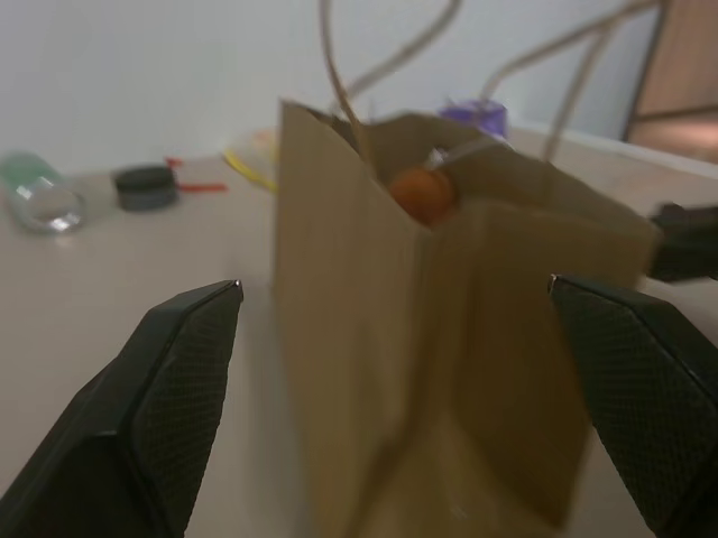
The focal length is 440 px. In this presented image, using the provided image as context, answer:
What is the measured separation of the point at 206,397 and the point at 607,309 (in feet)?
0.24

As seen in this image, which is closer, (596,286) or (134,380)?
(134,380)

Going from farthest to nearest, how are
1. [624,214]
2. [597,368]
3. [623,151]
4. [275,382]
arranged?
1. [623,151]
2. [275,382]
3. [624,214]
4. [597,368]

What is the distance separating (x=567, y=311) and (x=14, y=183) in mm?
579

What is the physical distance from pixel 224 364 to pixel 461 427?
0.11 meters

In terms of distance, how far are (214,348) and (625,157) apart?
2.856 ft

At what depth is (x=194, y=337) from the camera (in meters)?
0.07

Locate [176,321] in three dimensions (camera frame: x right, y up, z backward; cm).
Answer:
(-3.1, -0.8, -7.3)

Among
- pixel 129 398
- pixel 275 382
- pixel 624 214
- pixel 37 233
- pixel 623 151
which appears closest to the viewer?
pixel 129 398

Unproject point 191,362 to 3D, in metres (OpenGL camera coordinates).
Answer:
(-0.028, -0.015, -0.072)

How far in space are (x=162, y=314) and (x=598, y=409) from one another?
0.08 m

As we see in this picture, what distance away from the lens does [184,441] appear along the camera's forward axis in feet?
0.23

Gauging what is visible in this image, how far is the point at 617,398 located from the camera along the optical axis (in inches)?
3.04

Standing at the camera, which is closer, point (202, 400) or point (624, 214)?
point (202, 400)

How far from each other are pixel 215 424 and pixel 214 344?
0.049 ft

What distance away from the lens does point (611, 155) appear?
0.78 m

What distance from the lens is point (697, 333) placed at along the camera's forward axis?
0.227 feet

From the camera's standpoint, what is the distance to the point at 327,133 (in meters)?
0.18

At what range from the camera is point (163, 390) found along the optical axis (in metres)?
0.06

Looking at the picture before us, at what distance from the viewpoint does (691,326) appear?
71 mm

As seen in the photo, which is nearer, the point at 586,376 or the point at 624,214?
the point at 586,376

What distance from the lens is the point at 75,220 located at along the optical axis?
49.8 centimetres

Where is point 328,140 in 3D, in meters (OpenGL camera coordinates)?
(-0.014, 0.054, -0.182)
